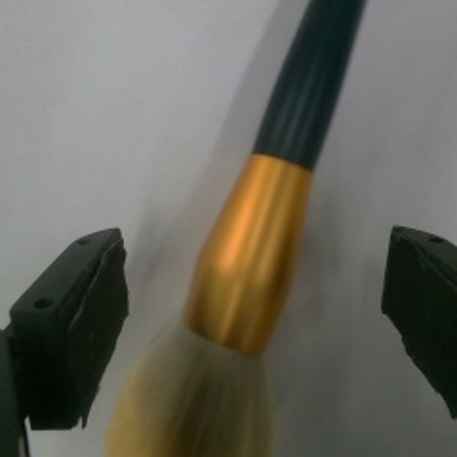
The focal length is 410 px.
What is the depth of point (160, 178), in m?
0.120
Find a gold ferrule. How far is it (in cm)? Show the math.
Position in the image: (246, 259)
Edge pixels: (218, 341), (285, 162)
Apparent size = sqrt((285 - 218)^2 + (341 - 162)^2) = 191 px
Real size ≈ 4.5 cm
Depth = focal length * real size / apparent size = 410 * 4.5 / 191 = 9.7 cm
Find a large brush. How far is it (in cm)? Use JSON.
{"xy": [193, 406], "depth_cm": 8.8}
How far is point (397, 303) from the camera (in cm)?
9.1
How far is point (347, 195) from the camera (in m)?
0.120
